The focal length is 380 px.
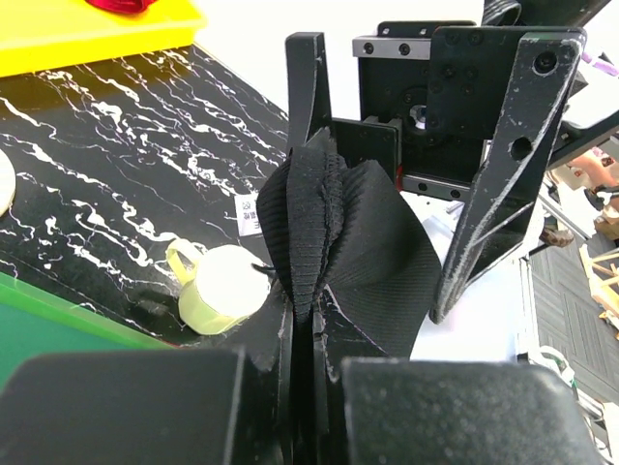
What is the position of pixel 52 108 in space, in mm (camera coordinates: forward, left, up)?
(514, 356, 176)

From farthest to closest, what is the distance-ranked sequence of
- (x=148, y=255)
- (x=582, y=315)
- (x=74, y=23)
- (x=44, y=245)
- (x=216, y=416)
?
(x=582, y=315) → (x=74, y=23) → (x=148, y=255) → (x=44, y=245) → (x=216, y=416)

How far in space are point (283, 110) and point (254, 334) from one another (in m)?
0.744

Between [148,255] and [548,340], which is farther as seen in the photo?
[548,340]

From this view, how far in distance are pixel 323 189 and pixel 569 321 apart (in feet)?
10.690

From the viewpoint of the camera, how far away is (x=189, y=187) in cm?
57.1

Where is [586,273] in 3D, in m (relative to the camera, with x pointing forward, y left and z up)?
(3.287, -2.430, -0.332)

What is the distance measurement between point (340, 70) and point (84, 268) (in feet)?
1.948

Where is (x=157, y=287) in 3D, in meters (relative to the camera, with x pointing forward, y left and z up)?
(0.477, 0.195, -0.065)

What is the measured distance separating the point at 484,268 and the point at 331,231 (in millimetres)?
103

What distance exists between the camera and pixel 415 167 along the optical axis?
237 mm

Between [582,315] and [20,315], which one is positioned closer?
[20,315]

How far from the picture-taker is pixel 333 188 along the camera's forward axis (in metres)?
0.129

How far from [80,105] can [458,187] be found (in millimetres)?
549

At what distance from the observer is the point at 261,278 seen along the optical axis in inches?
16.97

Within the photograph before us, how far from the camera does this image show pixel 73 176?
19.12 inches

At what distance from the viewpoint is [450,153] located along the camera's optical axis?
0.722 ft

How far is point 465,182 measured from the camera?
22.2 cm

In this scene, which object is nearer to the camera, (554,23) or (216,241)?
(554,23)

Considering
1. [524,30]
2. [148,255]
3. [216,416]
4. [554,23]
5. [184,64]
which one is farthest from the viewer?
[184,64]

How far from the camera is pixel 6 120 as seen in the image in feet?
1.553

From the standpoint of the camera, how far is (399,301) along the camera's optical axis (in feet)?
0.623

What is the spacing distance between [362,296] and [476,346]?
0.690 metres
